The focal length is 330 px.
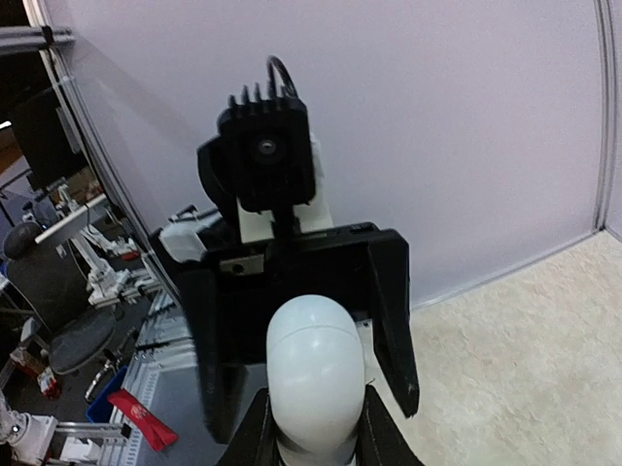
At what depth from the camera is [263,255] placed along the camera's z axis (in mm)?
164

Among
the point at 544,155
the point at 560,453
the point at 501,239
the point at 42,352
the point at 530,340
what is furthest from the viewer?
the point at 42,352

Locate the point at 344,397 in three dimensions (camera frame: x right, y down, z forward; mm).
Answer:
(7, 36, 65)

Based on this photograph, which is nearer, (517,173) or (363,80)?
(363,80)

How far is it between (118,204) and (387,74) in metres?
0.512

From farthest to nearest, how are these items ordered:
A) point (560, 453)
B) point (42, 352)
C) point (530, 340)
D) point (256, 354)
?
point (42, 352) → point (530, 340) → point (560, 453) → point (256, 354)

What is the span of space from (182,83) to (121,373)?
1295 millimetres

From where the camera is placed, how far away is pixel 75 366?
1364 millimetres

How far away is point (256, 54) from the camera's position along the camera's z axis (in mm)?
445

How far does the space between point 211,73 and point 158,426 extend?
672 mm

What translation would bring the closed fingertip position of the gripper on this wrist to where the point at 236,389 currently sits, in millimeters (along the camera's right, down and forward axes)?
(-36, 20, 45)

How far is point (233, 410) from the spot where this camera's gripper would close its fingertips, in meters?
0.046

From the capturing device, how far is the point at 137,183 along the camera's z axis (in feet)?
1.754

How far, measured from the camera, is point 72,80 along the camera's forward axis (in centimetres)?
42.2

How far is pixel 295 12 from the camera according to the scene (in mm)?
415

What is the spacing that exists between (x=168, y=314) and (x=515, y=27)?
1.108m

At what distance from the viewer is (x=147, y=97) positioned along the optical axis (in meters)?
0.462

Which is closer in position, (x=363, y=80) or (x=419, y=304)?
(x=363, y=80)

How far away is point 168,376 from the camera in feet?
2.276

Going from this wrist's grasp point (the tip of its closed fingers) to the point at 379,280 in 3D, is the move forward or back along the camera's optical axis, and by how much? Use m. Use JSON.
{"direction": "forward", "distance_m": 0.043}

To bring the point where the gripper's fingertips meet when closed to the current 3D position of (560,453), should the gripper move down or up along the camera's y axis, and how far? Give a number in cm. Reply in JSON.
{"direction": "down", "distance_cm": 26.6}

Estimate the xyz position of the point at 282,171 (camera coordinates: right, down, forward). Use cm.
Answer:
(-1.2, -2.5, 13.5)

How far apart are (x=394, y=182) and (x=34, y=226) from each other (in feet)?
6.920

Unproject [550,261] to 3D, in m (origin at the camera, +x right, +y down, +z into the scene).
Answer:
(0.534, 0.067, 0.610)

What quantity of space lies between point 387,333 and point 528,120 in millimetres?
604

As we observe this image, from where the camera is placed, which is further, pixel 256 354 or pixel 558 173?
pixel 558 173

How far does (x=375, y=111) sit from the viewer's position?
501 millimetres
